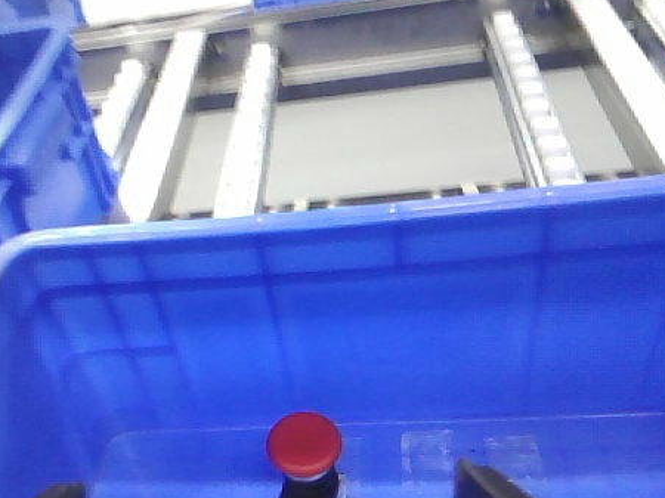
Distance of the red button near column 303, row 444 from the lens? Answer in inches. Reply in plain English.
The depth of the red button near column 303, row 444 is 14.2in.

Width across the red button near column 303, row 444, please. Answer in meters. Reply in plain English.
From the image, the width of the red button near column 303, row 444 is estimated at 0.035m.

